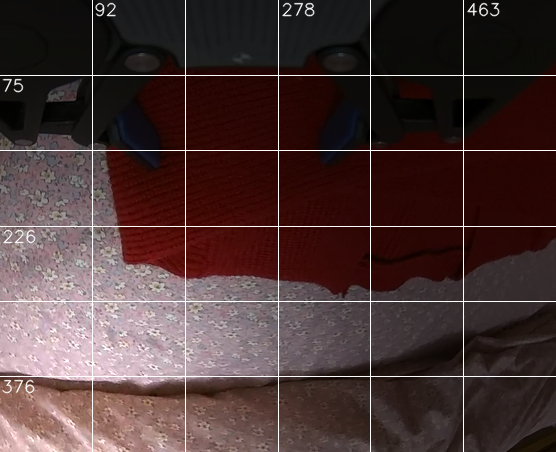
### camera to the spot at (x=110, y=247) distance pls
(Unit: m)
0.204 m

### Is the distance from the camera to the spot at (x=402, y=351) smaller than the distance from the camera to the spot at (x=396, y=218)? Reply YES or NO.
NO

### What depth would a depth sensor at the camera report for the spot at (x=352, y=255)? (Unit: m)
0.245 m

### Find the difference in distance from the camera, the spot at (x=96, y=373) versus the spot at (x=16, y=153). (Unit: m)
0.173 m

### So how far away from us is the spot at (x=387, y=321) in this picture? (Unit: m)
0.348 m

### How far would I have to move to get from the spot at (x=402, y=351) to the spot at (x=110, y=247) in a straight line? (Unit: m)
0.383 m

